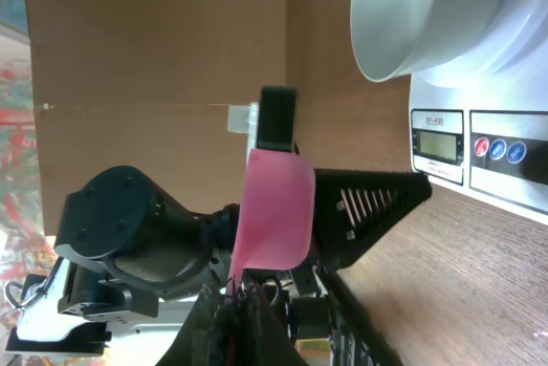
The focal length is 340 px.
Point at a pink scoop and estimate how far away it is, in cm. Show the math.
Position in the image: (274, 238)
Edge pixels: (267, 268), (287, 154)
Size in pixels = sqrt((287 - 267)**2 + (268 - 154)**2) = 116 px
Real size ~ 3.8 cm
Depth = focal length * real size / size in pixels = 340 * 3.8 / 116 = 11.1 cm
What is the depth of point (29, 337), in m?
0.37
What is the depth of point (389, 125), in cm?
39.4
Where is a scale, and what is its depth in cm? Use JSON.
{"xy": [495, 107], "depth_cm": 21.0}
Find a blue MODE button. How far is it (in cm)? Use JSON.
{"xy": [518, 149], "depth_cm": 19.8}
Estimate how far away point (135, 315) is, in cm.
25.5
